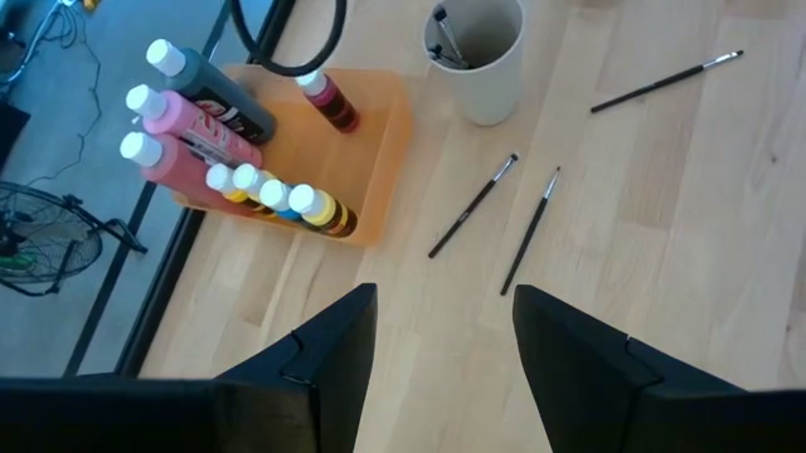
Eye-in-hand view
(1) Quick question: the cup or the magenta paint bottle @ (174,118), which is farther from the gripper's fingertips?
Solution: the magenta paint bottle
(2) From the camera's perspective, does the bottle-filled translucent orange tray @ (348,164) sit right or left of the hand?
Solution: left
